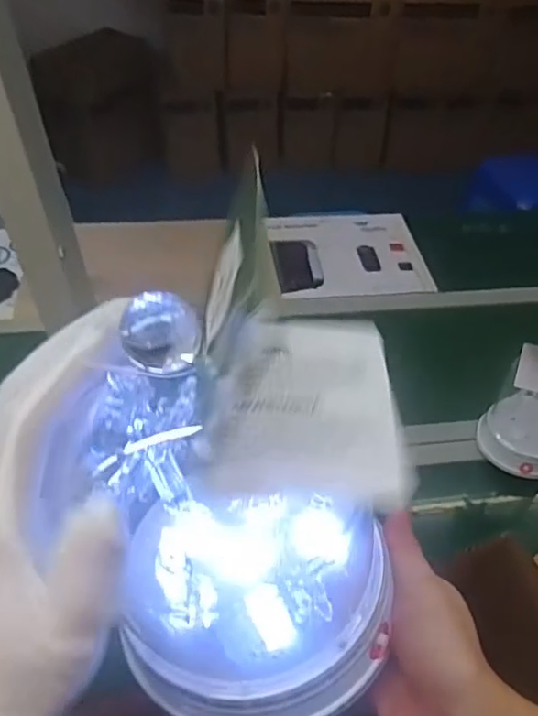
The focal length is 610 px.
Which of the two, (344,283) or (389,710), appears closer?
(389,710)

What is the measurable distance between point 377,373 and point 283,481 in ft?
0.178

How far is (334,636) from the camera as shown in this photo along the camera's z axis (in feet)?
0.891

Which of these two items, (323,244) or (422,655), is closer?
(422,655)

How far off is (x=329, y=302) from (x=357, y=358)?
3.365 ft

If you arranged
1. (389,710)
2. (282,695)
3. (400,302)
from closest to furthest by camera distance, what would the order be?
(282,695) < (389,710) < (400,302)

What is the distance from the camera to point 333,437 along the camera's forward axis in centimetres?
18.8

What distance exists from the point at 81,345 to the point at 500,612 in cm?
35.2

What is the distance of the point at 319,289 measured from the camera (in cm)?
125.3

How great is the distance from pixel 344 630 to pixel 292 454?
13.7cm

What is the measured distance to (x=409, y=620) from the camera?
0.293 m

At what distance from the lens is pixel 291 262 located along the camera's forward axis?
1.310 meters

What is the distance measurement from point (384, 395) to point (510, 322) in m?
1.136

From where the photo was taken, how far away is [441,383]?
1.269m

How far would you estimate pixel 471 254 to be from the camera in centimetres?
138.9

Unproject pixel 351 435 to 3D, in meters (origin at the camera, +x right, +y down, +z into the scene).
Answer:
(0.027, 0.025, 0.190)

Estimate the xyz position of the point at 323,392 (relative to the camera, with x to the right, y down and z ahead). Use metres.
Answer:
(0.019, 0.012, 0.201)

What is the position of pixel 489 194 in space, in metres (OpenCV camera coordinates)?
(0.697, -0.496, 1.964)

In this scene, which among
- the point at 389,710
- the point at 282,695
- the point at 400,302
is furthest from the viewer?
the point at 400,302

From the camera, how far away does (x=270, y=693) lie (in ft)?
0.853

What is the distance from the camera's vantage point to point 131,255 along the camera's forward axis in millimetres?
1202

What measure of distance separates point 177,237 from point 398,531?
101.3cm
